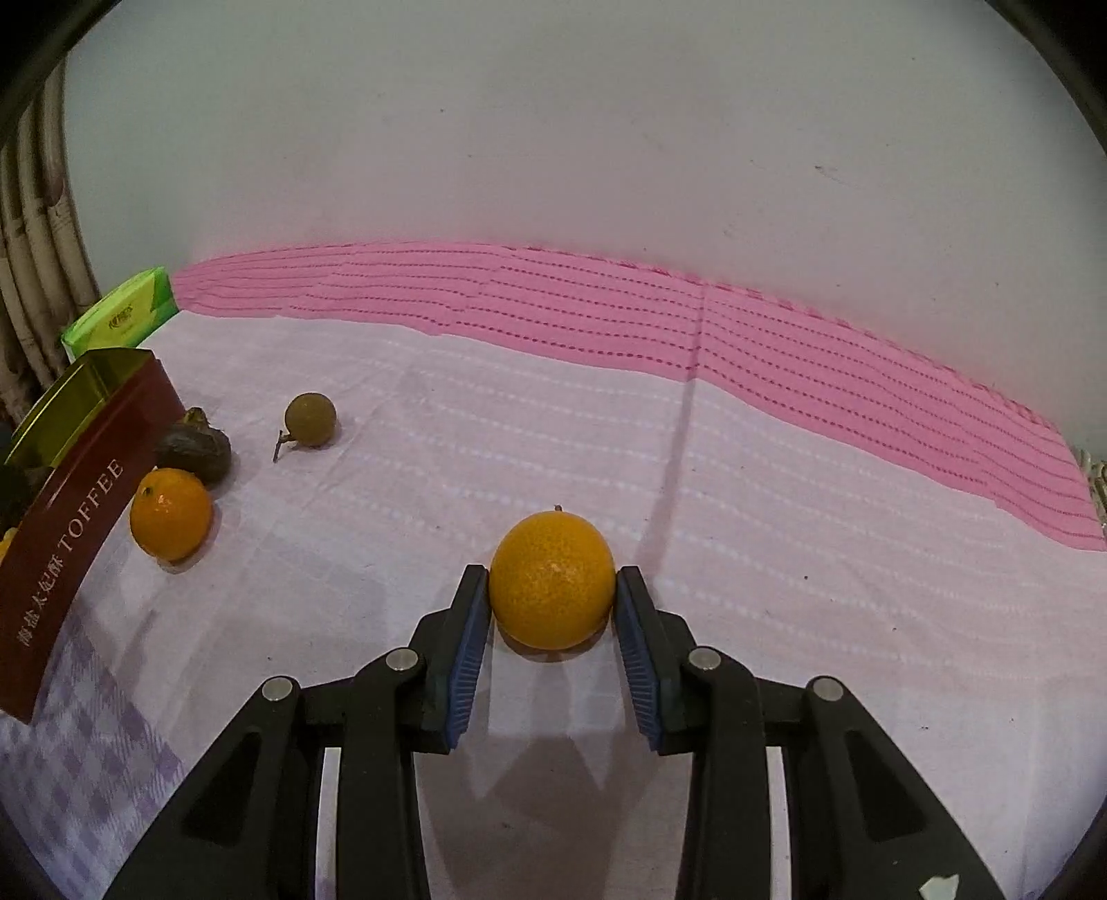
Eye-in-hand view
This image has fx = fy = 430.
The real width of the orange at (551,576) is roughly 37 millimeters.
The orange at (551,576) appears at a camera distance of 107 millimeters.
